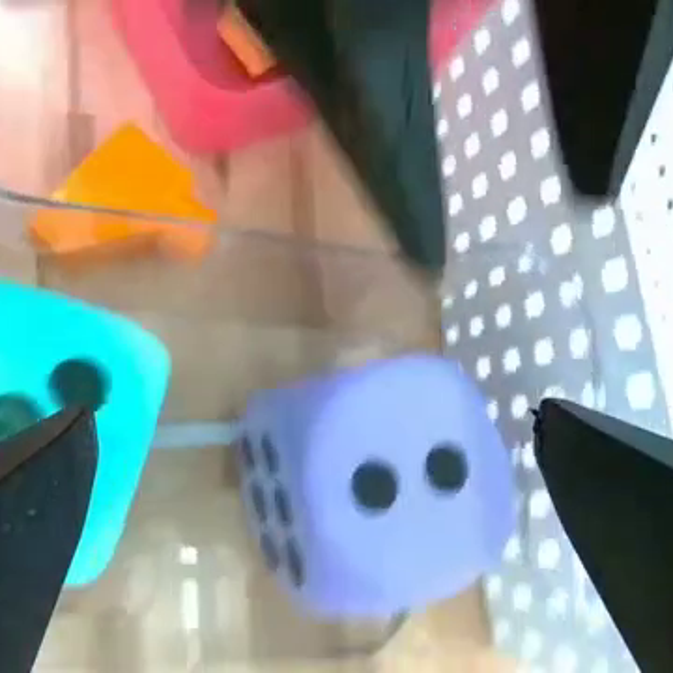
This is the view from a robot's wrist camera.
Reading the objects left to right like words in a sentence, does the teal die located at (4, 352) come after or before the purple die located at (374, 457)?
before
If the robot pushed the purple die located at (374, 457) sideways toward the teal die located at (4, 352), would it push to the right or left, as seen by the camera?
left
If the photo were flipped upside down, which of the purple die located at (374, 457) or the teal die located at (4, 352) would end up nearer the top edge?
the purple die
